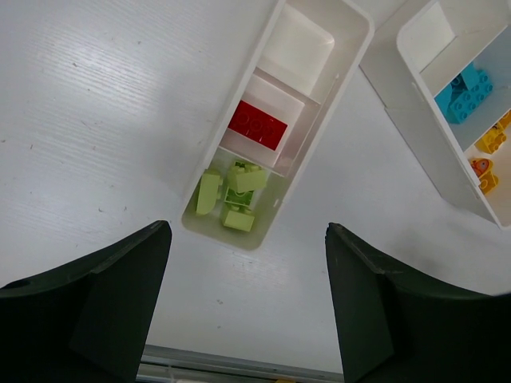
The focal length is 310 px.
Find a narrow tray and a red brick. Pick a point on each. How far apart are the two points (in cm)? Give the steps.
Narrow tray: pixel (351, 60), depth: about 31.0 cm
Red brick: pixel (258, 125), depth: about 33.2 cm
Offset in the image plane: about 11.1 cm
Depth offset = 33.2 - 31.0 = 2.2 cm
Total distance = sqrt(offset in the image plane^2 + depth offset^2) = sqrt(11.1^2 + 2.2^2) = 11.3 cm
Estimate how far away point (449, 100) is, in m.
0.397
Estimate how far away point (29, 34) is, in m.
0.283
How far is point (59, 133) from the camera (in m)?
0.312
